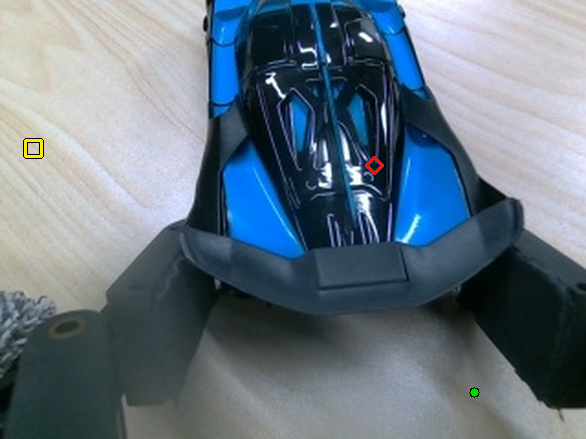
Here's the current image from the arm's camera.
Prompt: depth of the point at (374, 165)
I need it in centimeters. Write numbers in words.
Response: Nine centimetres

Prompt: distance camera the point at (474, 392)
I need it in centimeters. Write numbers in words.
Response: Nine centimetres

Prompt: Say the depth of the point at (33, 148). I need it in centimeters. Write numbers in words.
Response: Fourteen centimetres

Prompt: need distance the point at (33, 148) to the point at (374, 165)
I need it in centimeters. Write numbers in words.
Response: Twelve centimetres

